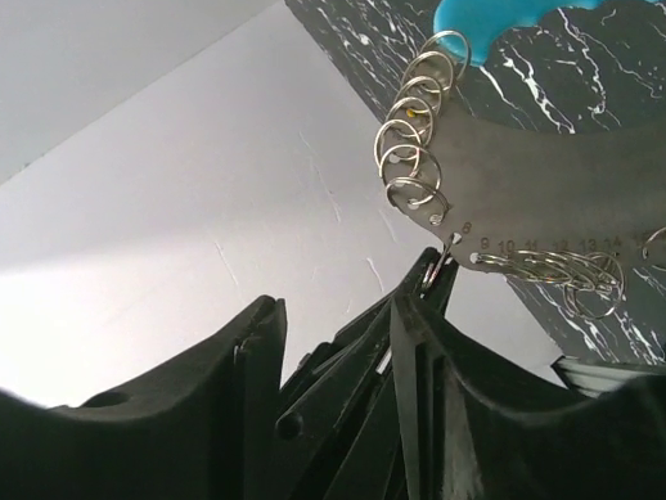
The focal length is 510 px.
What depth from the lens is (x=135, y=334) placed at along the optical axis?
0.790 meters

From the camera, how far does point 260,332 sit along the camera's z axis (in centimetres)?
10.9

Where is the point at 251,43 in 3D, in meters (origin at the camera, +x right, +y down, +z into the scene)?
(-0.136, -0.346, 0.839)

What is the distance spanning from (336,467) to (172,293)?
0.670 m

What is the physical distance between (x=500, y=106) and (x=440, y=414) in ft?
1.261

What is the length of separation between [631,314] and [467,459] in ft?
1.471

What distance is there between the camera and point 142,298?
79.7 cm

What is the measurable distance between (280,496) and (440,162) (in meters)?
0.121

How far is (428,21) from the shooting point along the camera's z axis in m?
0.432

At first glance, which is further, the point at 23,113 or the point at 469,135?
the point at 23,113

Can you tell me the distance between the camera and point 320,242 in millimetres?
789

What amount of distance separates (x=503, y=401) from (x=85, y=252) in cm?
85.4

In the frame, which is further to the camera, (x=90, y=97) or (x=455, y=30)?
(x=90, y=97)

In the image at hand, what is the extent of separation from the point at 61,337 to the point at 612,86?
810 mm

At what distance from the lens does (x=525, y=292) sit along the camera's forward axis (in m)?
0.667

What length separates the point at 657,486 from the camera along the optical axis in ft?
0.108

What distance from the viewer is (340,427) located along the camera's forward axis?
0.173 metres

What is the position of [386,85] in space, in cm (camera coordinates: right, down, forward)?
(6.8, -21.1, 64.0)

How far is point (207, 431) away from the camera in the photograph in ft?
0.201

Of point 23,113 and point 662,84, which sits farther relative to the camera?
point 23,113

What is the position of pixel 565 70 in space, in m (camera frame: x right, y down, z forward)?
(0.149, -0.115, 0.315)

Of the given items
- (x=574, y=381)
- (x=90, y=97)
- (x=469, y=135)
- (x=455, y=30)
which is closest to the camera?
(x=455, y=30)

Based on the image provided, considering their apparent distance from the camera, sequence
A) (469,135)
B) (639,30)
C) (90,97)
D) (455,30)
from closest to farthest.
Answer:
(455,30)
(469,135)
(639,30)
(90,97)
